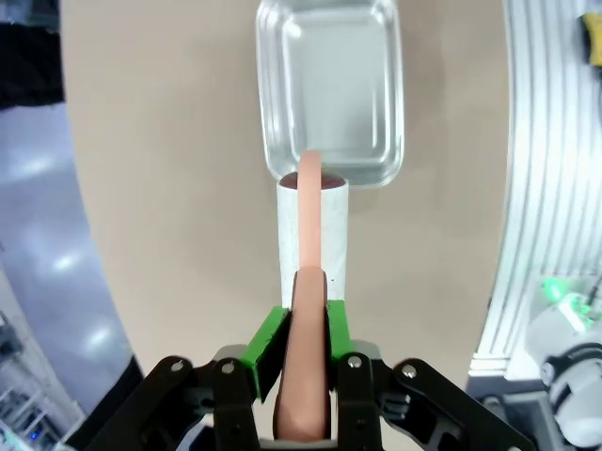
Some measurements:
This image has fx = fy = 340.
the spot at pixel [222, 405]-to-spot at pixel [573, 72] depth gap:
27 centimetres
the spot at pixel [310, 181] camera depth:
17 centimetres
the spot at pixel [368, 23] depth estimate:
29 centimetres
